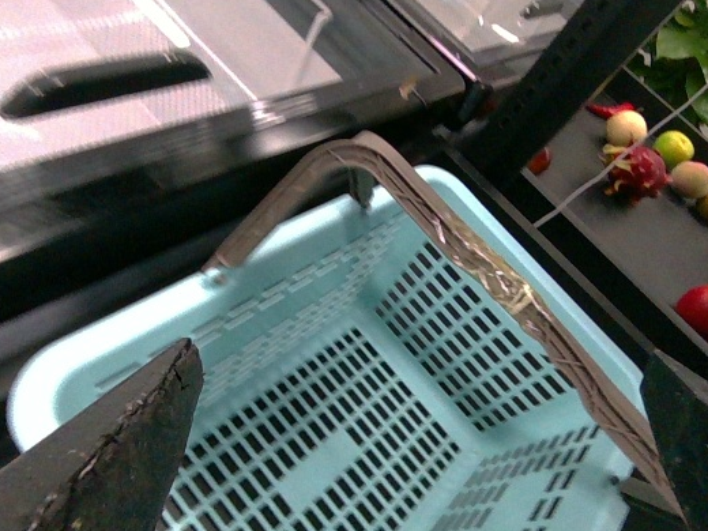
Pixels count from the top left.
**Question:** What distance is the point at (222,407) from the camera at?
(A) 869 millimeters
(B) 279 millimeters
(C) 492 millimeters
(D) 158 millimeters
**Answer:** (C) 492 millimeters

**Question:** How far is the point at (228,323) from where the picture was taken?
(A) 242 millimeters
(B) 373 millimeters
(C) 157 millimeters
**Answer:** (B) 373 millimeters

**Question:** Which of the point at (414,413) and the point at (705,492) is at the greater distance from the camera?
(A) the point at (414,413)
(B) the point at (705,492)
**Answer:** (A) the point at (414,413)

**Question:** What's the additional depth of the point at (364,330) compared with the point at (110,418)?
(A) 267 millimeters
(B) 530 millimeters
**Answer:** (B) 530 millimeters

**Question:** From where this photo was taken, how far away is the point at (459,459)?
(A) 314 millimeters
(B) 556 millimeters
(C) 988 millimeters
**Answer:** (B) 556 millimeters

